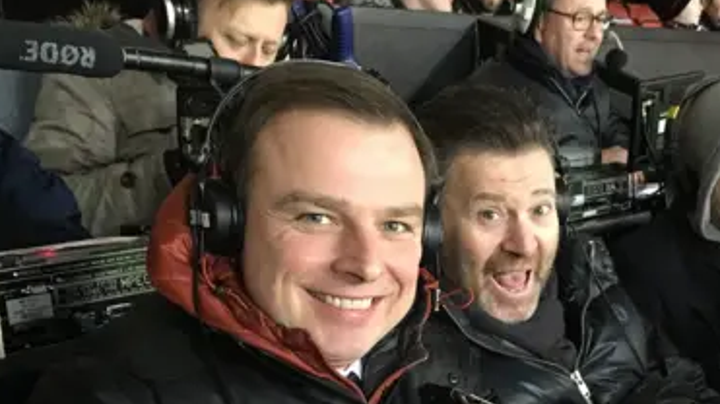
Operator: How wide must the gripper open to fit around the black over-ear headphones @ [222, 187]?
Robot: about 0.197m
